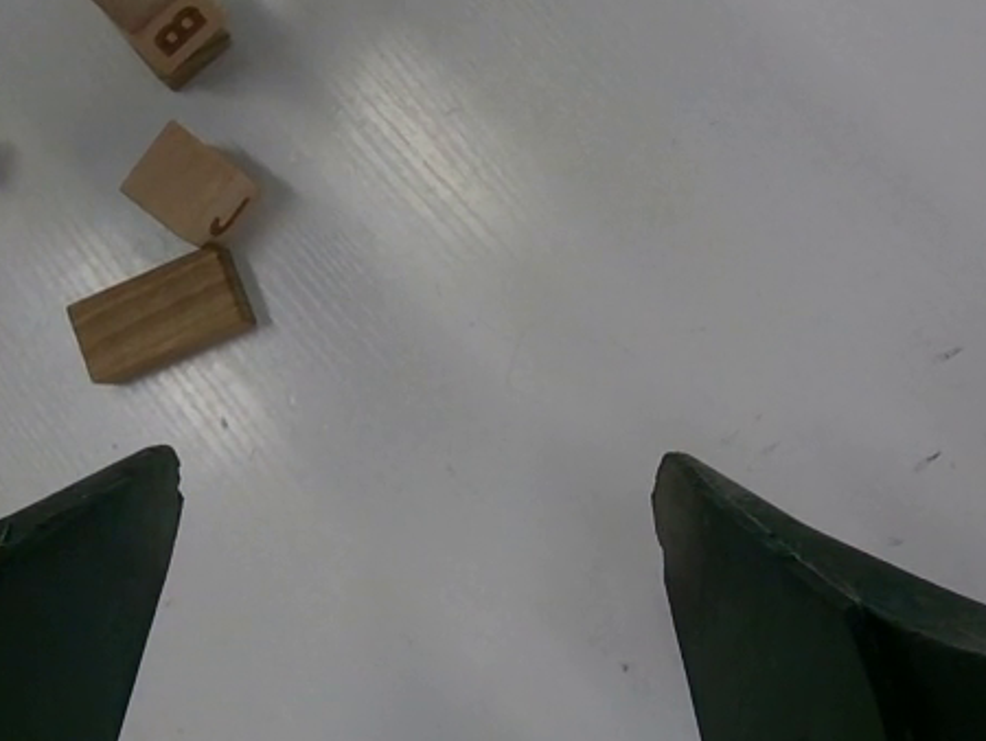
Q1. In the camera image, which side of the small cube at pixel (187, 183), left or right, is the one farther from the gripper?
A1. left

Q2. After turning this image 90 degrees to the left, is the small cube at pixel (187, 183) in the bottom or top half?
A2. bottom

